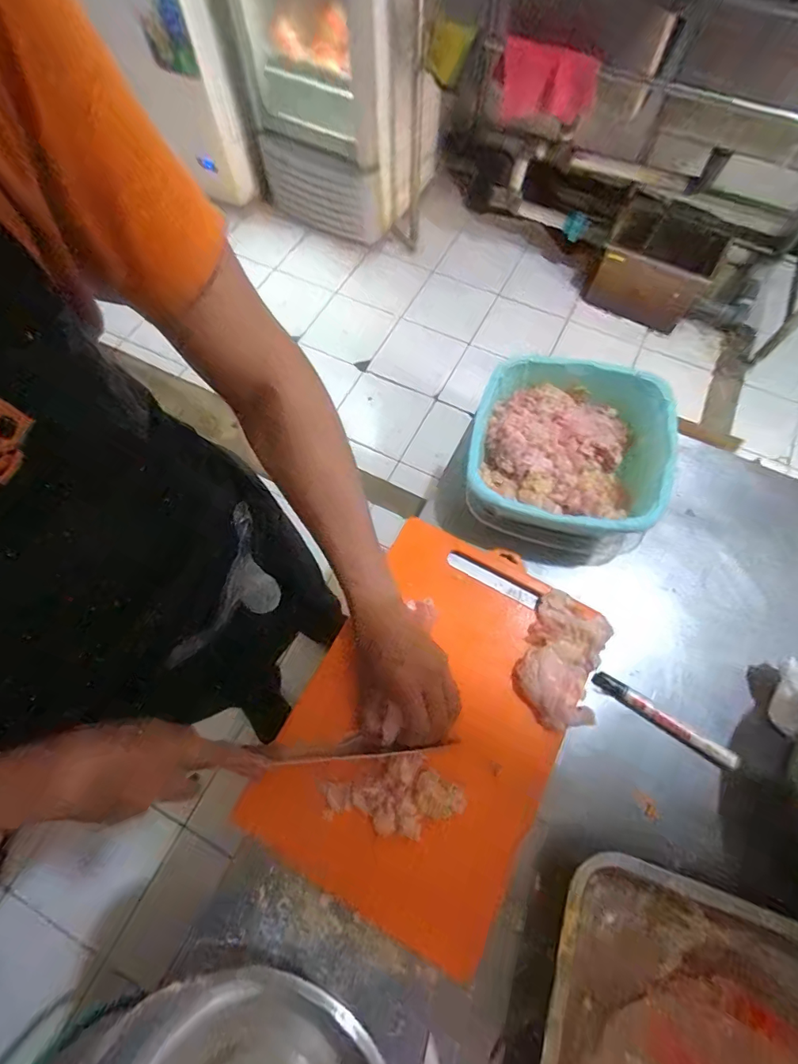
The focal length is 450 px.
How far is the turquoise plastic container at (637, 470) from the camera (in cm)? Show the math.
Edges: (466, 454), (677, 452)
Physical size across the view ≈ 23.7 cm
Apparent size = sqrt((677 - 466)^2 + (454 - 452)^2) = 211 px
Depth = focal length * physical size / apparent size = 450 * 23.7 / 211 = 50.5 cm
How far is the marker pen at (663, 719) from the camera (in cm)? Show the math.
Edges: (593, 677), (739, 768)
Physical size across the view ≈ 17.0 cm
Apparent size = sqrt((739 - 593)^2 + (768 - 677)^2) = 172 px
Depth = focal length * physical size / apparent size = 450 * 17.0 / 172 = 44.5 cm
